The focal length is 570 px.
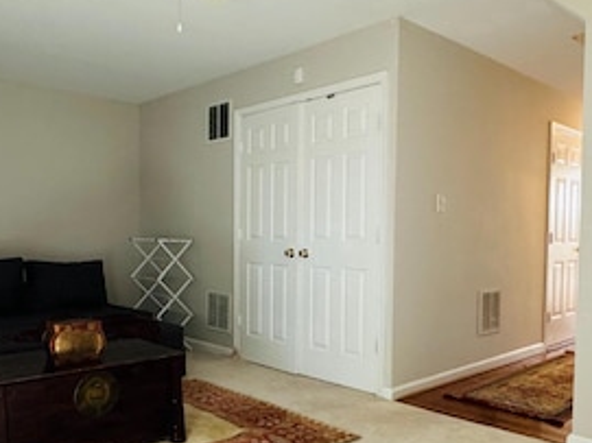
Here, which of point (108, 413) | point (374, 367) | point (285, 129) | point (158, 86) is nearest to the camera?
point (108, 413)

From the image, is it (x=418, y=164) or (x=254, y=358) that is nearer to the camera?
(x=418, y=164)

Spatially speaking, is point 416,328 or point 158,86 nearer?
point 416,328

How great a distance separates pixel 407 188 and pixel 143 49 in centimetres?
213

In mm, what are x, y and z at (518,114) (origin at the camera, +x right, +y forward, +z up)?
(1706, 4625, 806)

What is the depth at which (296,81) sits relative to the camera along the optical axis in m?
4.28

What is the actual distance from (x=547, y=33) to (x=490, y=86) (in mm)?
580

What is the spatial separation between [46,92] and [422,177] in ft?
11.4

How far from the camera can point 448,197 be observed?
400 centimetres

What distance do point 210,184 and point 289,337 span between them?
5.09 ft

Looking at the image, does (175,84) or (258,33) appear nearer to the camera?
(258,33)

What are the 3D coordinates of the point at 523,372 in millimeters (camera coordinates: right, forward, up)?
(1689, 4330, -1147)

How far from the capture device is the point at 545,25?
12.2ft

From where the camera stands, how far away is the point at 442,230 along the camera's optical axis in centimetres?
395

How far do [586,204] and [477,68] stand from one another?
167 centimetres

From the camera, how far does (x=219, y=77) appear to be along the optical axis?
4.91m

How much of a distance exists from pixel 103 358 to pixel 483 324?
2.90m

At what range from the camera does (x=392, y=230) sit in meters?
3.64

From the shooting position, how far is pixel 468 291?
4.19 metres

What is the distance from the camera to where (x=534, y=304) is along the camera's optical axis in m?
4.87

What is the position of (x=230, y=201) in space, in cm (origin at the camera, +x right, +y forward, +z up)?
(-56, 479, 15)

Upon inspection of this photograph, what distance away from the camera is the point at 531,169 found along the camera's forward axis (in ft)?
15.5

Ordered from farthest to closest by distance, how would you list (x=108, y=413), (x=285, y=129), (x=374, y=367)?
(x=285, y=129)
(x=374, y=367)
(x=108, y=413)
